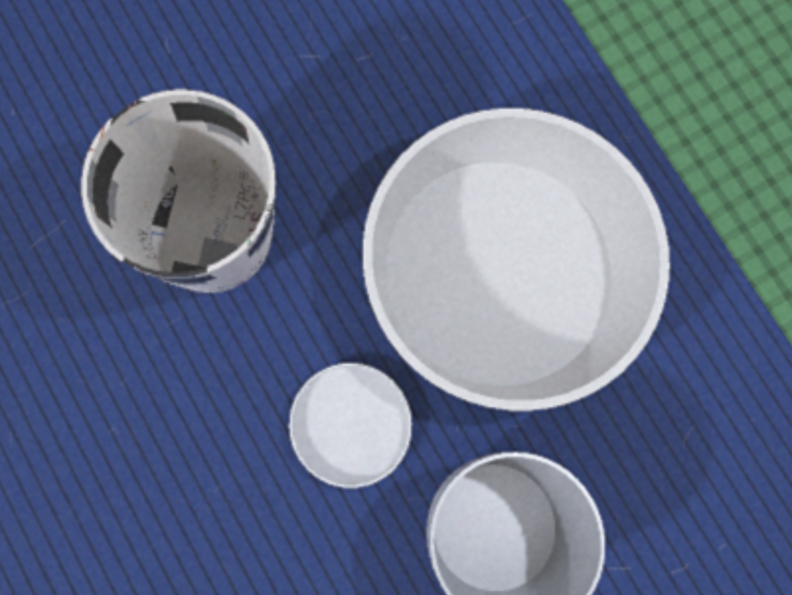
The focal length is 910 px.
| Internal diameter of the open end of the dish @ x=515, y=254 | 0.137 m |
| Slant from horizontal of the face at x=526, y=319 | 0° |
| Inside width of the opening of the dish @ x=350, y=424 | 0.059 m |
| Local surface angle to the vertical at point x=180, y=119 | 4° |
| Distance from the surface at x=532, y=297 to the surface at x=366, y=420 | 0.107 m |
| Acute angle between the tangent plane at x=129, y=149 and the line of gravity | 4° |
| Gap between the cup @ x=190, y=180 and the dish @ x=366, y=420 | 0.061 m |
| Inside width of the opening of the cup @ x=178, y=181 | 0.077 m |
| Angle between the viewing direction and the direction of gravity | 9° |
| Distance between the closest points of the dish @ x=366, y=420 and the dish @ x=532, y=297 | 0.015 m |
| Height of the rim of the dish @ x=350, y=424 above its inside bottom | 0.007 m |
